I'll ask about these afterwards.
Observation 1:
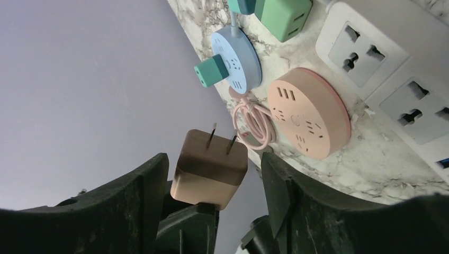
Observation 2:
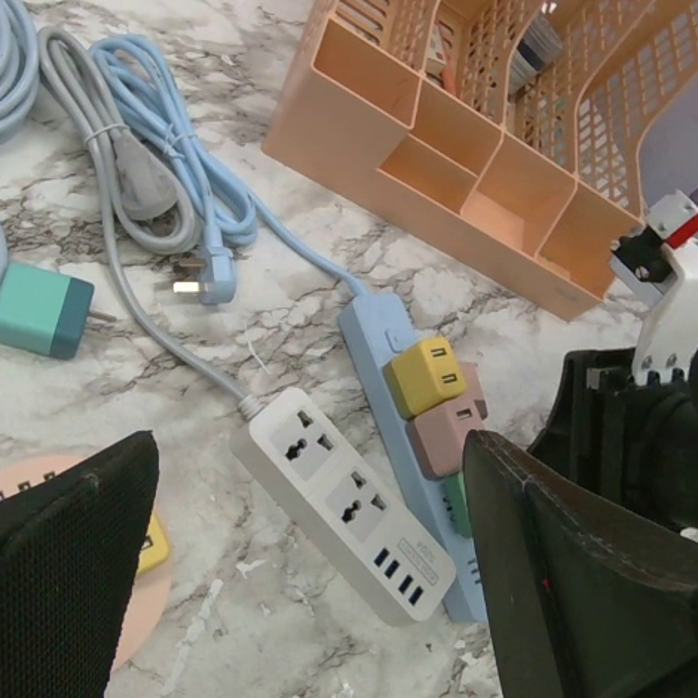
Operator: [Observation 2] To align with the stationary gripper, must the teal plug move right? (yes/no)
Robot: yes
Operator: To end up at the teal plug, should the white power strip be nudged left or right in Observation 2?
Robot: left
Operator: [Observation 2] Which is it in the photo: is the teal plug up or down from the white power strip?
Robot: up
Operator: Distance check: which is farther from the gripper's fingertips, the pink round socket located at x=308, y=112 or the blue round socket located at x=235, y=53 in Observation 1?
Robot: the blue round socket
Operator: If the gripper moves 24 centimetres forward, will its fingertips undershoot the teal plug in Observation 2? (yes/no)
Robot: no
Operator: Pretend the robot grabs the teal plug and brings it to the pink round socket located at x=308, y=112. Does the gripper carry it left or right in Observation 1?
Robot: right
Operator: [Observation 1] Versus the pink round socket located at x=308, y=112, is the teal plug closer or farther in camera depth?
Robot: farther
